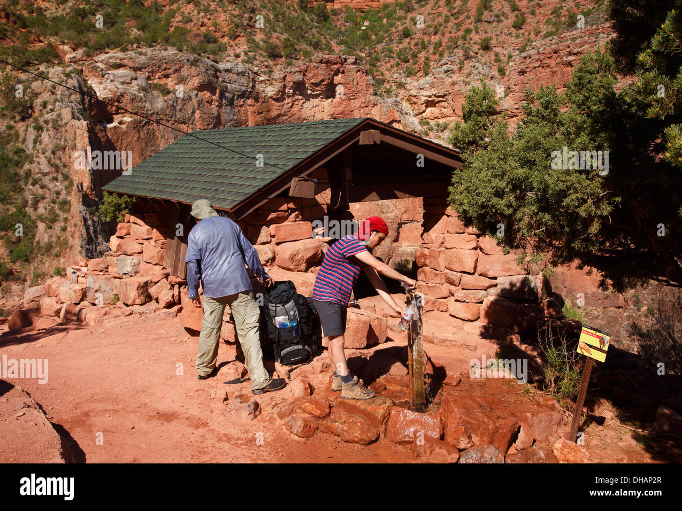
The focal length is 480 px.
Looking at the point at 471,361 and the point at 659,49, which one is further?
the point at 471,361

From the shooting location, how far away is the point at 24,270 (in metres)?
18.4

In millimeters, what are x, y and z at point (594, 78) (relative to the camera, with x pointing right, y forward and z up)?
(2753, 5208, 1925)

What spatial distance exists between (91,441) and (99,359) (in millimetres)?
2591

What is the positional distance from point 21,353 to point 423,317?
247 inches

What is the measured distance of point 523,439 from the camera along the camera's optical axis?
4415mm

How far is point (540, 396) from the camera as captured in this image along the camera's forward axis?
17.6 feet

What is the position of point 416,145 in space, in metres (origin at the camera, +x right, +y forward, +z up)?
(1.26, 8.02, 1.84)

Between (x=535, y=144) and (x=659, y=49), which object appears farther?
(x=535, y=144)

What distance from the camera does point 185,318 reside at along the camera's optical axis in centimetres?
700

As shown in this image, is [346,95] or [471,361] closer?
[471,361]

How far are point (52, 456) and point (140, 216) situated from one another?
7850 mm

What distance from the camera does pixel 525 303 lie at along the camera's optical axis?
7.61 m

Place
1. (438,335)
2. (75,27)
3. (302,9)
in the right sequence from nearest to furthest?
(438,335) < (75,27) < (302,9)

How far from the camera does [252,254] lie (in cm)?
544

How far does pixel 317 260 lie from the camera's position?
24.2 ft

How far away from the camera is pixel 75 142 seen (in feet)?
65.0

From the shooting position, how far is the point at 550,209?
5157 mm

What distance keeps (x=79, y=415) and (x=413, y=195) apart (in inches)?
253

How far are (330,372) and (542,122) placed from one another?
3.79 m

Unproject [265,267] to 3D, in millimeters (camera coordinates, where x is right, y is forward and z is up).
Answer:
(-1119, 7066, -177)

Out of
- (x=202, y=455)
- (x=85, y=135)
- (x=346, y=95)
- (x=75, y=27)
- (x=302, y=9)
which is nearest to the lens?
(x=202, y=455)

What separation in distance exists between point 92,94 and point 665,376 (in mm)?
23568
